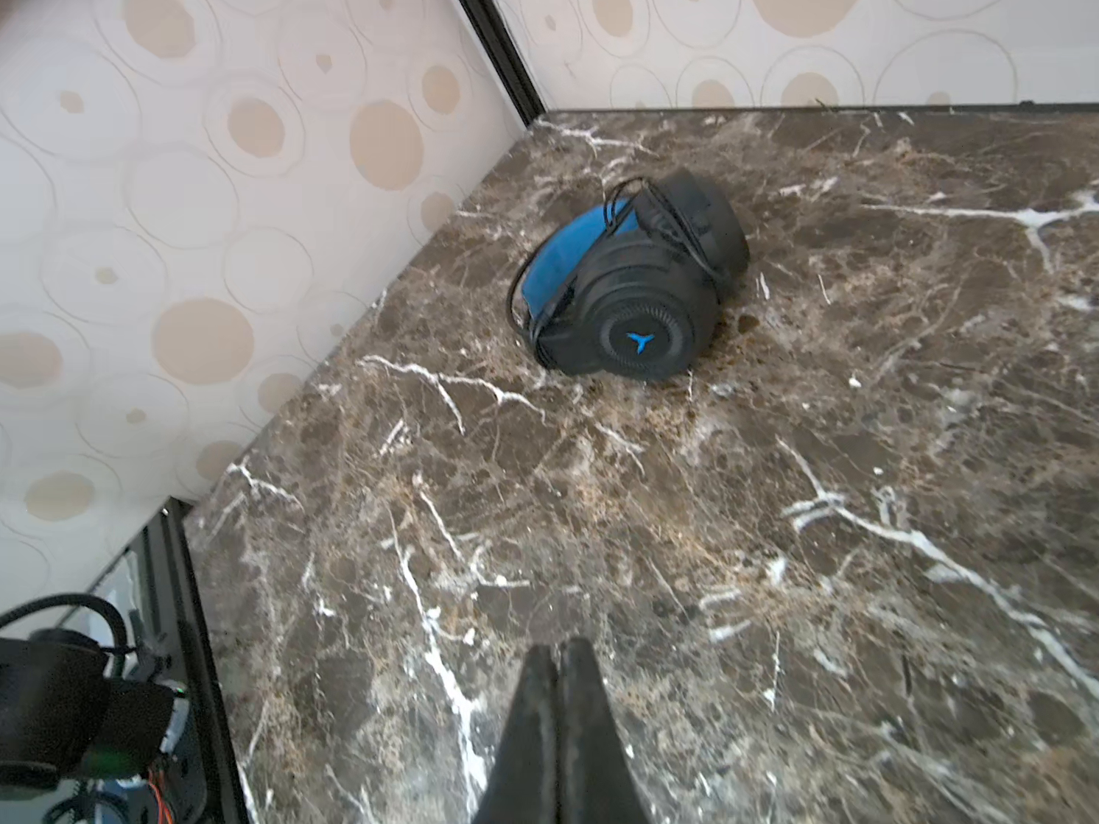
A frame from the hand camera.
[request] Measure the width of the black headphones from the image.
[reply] 173 millimetres or so.
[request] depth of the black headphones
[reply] I'd say 319 millimetres.
